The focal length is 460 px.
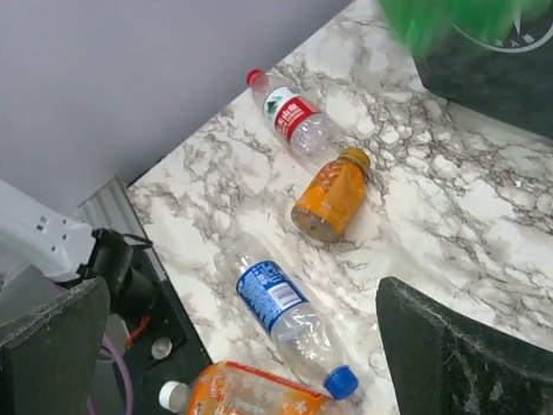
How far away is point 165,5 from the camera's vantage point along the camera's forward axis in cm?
70.7

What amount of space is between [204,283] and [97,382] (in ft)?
0.642

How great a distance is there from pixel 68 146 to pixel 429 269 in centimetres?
59.9

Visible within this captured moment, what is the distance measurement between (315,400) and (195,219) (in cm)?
36.1

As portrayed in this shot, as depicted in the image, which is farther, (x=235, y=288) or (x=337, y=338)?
(x=235, y=288)

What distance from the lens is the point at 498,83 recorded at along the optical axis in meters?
0.502

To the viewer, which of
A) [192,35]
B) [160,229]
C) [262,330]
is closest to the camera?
[262,330]

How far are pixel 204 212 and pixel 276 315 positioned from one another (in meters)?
0.264

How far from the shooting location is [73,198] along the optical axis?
0.813 metres

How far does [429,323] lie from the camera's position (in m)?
0.101

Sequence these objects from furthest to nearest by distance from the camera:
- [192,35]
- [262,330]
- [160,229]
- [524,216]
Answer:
[192,35]
[160,229]
[262,330]
[524,216]

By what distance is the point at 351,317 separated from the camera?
0.504 m

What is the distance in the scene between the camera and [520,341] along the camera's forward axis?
0.089 m

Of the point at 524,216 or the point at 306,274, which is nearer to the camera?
the point at 524,216

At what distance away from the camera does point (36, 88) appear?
0.679 m

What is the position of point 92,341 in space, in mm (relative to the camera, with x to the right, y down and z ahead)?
(-55, 40, 132)

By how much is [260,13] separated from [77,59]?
1.022ft

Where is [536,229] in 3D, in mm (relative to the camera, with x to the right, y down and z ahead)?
(265, 23, 475)

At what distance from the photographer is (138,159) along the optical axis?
0.834 meters

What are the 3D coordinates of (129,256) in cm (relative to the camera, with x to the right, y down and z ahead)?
(-18.4, 6.2, 56.4)

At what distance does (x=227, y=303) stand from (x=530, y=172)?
38.4 centimetres

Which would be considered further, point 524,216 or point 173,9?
point 173,9

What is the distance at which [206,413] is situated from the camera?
0.441m
